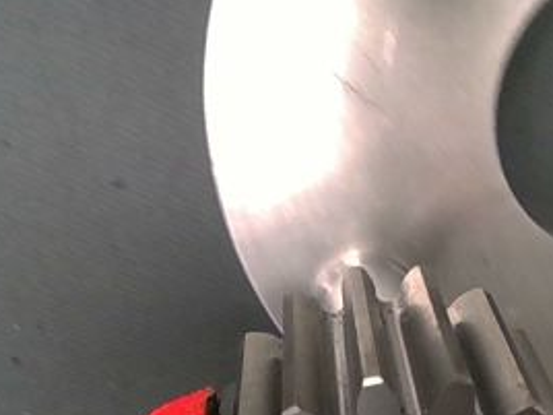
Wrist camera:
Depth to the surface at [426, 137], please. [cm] 12.2cm
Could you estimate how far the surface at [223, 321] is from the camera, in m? 0.138m
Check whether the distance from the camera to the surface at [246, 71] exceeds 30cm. no
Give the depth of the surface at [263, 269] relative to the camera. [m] 0.129m
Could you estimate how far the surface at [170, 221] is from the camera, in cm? 13.2cm
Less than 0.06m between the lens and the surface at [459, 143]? no
